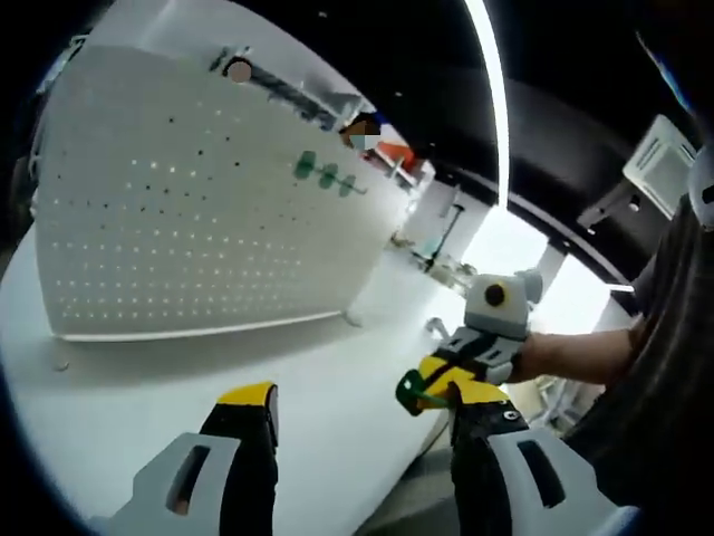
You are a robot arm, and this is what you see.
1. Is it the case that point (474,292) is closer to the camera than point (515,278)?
no
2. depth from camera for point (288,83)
66.4 in
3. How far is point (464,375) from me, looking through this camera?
6.0 in
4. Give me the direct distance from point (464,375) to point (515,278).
4.6 in
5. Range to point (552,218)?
142.3 in
